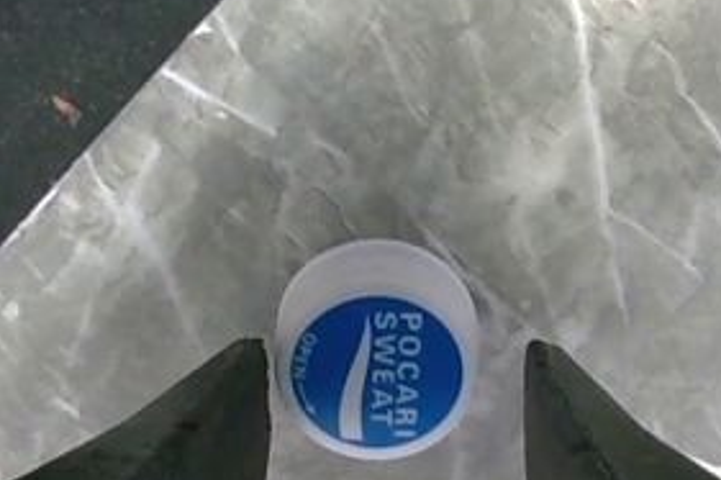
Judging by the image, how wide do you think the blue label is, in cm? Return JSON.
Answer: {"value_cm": 2}
